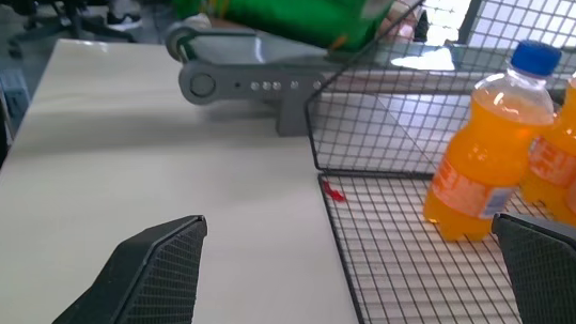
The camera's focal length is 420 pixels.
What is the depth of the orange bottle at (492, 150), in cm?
30.3
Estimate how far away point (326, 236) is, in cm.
33.0
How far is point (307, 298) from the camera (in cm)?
27.8
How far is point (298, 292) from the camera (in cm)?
28.1
